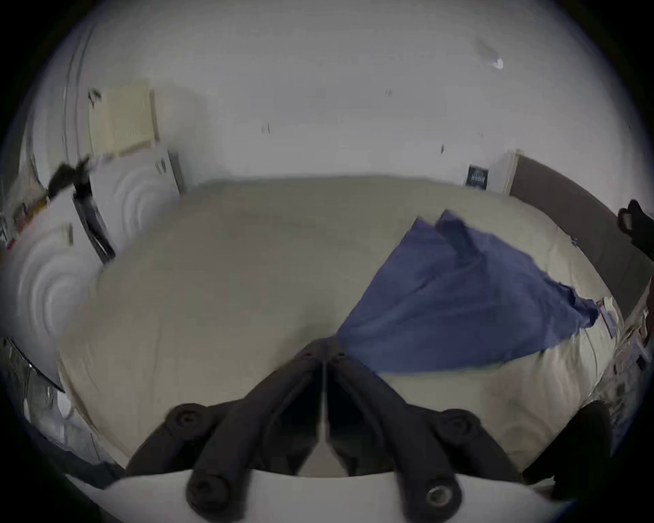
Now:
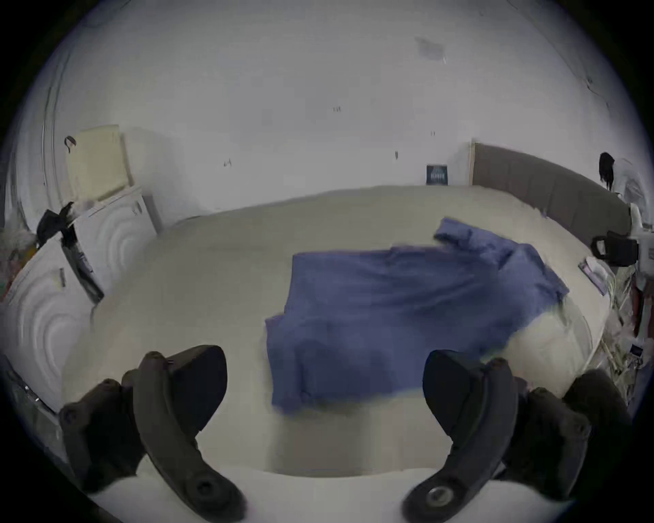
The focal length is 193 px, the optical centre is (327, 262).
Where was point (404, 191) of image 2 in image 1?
[447, 188]
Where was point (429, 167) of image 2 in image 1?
[471, 168]
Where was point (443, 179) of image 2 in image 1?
[483, 183]
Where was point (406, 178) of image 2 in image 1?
[447, 175]
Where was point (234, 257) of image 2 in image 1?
[276, 230]
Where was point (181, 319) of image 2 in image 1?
[209, 299]
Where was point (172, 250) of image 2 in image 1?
[196, 213]
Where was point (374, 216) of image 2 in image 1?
[425, 209]
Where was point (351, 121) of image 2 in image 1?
[402, 107]
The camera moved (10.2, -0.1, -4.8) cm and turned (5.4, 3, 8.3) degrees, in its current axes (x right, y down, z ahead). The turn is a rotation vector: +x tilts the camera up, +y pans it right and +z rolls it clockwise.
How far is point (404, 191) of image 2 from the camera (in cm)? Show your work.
Match in image 1: (447, 188)
Lens distortion: too large to triangulate
Depth: about 92.9 cm
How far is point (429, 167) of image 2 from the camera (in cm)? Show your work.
Match in image 1: (471, 168)
Lens distortion: too large to triangulate
Depth: about 104.6 cm
